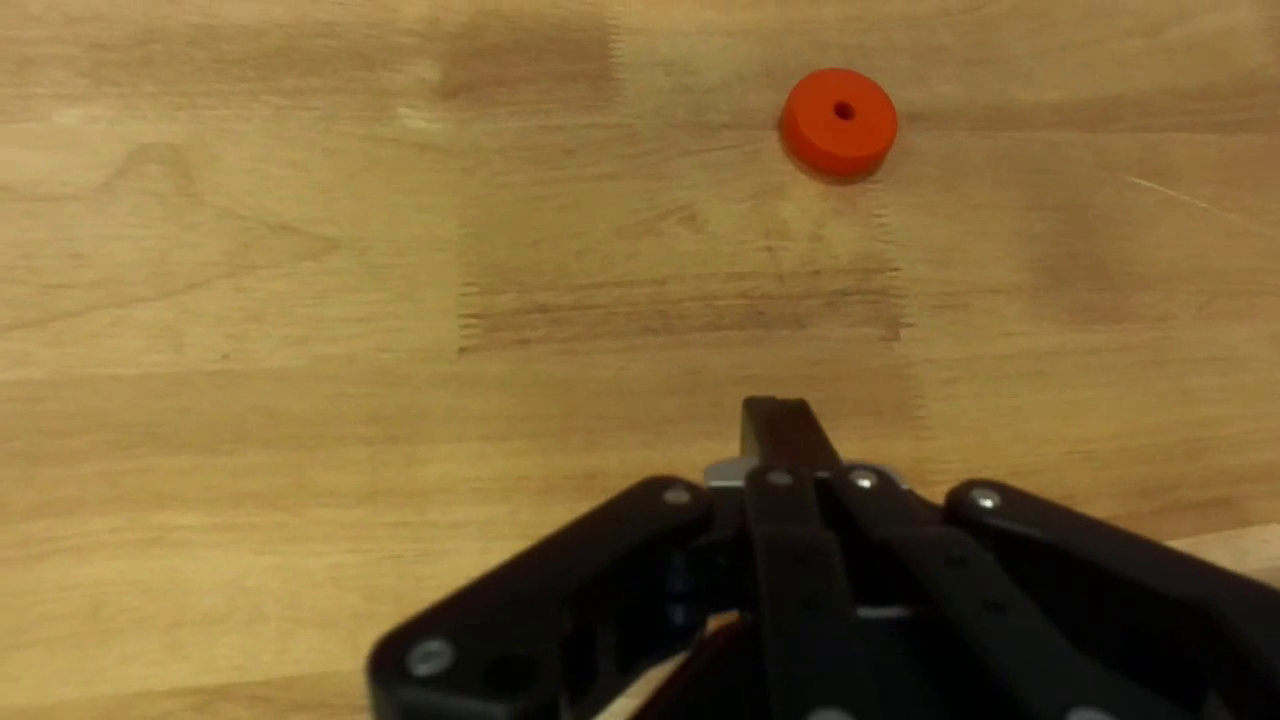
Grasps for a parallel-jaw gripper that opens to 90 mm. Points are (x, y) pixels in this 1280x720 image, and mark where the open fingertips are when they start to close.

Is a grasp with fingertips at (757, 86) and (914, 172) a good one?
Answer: Yes

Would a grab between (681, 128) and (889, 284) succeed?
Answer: No

